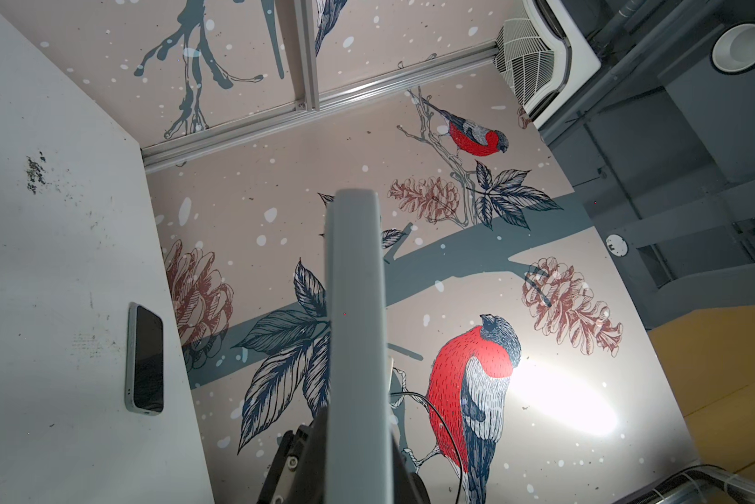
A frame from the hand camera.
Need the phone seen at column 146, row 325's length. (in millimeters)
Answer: It's 150 millimeters long.
